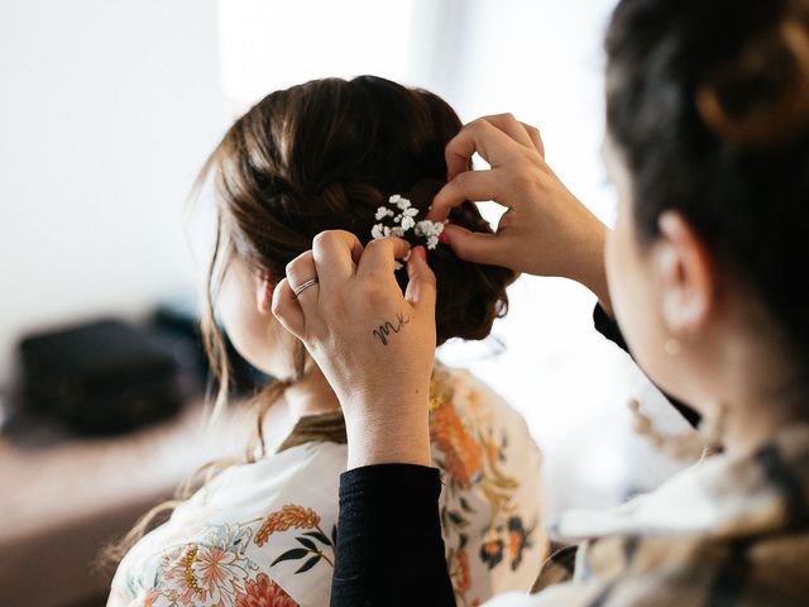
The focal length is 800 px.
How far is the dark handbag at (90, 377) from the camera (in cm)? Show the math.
Edge pixels: (19, 374), (179, 374)
True span ~ 39.0 cm
Span in pixels = 179 - 19 = 160 px
Distance from the camera = focal length * true span / span in pixels = 800 * 39.0 / 160 = 195.0 cm
